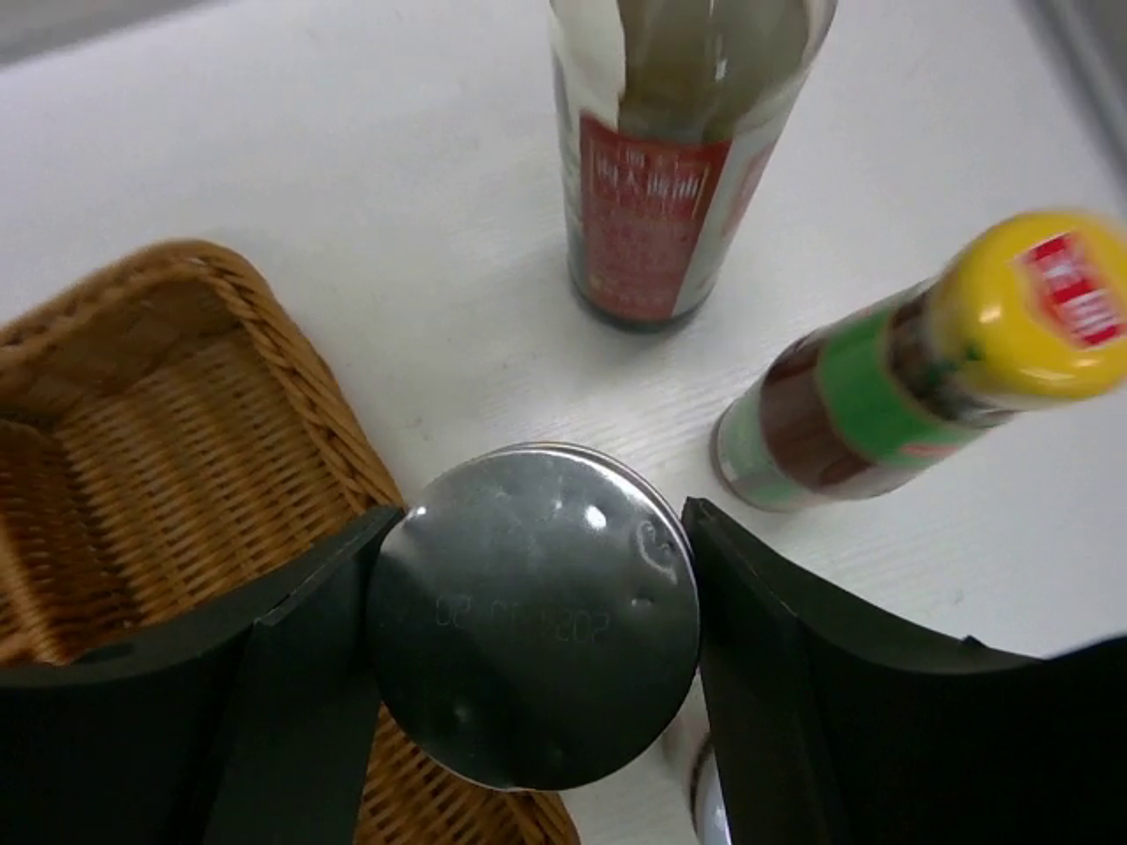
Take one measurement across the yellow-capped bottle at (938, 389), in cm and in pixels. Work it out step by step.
Physical size ≈ 3.5 cm
Endpoints: (896, 296), (964, 445)
Apparent size = √((964 - 896)² + (445 - 296)²) = 164 px
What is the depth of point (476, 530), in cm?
11.1
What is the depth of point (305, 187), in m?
0.327
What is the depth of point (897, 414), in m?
0.148
